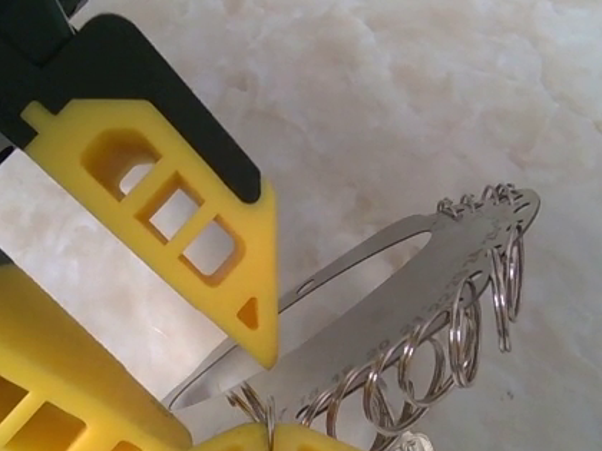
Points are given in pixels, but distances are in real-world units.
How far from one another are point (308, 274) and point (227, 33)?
153 mm

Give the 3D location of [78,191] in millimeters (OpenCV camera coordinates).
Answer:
(-36, -6, 89)

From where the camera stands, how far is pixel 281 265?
0.840 feet

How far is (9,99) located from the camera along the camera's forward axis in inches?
3.25

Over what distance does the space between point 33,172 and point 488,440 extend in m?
0.247

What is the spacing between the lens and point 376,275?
0.251 m

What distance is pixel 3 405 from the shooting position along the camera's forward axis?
0.095m

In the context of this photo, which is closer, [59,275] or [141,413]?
[141,413]

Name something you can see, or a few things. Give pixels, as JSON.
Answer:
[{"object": "keyring", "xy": [427, 271]}]

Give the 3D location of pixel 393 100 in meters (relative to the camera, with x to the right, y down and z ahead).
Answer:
(0.047, -0.063, 0.292)

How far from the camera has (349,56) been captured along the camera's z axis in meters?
0.307

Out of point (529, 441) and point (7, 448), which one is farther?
point (529, 441)

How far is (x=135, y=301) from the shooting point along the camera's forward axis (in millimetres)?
252

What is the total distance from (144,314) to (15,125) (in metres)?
0.176

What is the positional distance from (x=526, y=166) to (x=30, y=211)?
0.242 metres

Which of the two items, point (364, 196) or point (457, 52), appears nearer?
point (364, 196)

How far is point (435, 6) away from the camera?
0.318m

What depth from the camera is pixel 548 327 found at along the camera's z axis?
23.8 centimetres
